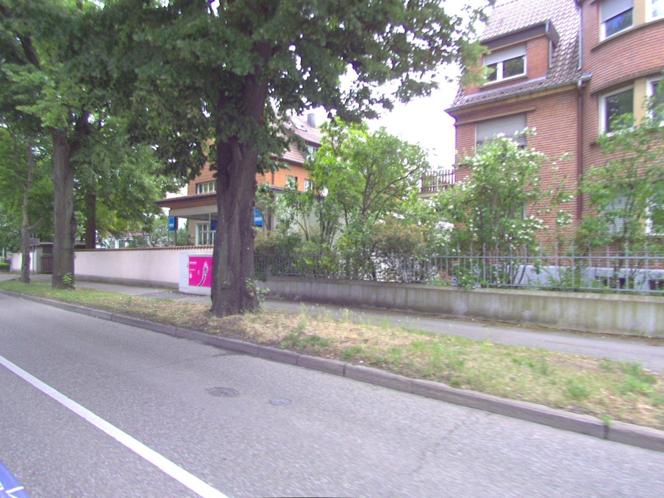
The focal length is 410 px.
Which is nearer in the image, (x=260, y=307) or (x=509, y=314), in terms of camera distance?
(x=260, y=307)

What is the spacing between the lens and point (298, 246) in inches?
543

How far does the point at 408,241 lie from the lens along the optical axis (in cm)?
1086

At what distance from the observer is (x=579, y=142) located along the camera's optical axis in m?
13.8

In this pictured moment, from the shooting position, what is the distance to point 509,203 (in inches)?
456

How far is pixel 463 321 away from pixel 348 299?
348 cm

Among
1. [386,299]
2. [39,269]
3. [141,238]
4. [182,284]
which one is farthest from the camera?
[141,238]

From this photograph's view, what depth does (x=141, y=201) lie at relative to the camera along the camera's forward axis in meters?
28.4

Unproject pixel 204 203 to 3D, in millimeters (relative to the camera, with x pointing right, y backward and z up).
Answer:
(-6241, -19872, 2181)

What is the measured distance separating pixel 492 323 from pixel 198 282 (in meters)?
10.6

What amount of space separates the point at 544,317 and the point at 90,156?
1638 cm

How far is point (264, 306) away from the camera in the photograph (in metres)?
9.05

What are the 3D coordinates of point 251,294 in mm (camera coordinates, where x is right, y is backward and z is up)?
(-1682, -8504, -925)

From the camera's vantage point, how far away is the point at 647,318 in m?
7.74

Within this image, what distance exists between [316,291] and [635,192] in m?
7.96

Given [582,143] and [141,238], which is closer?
[582,143]

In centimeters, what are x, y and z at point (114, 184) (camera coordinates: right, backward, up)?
(-1245, -2303, 358)

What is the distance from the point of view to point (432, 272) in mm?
10640

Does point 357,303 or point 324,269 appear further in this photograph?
point 324,269

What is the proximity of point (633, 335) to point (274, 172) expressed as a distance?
26.6 ft

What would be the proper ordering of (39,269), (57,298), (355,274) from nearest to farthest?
(355,274)
(57,298)
(39,269)

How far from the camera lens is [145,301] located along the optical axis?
1285 cm

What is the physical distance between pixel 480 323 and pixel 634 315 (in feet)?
8.74
